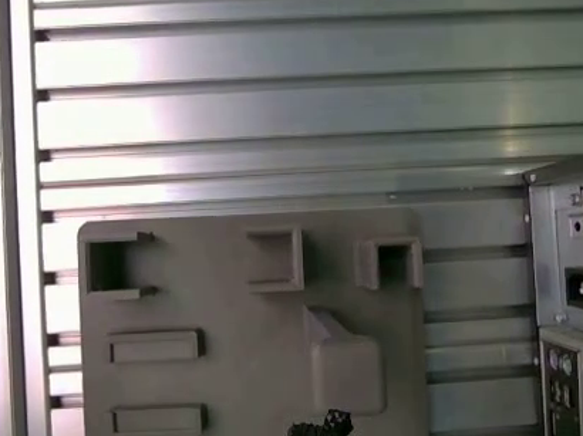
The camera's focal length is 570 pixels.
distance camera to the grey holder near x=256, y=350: 35.6cm
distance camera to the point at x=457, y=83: 37.9cm
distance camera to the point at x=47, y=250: 36.1cm
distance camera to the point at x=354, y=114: 37.4cm
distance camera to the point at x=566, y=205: 35.0cm
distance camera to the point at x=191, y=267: 35.7cm
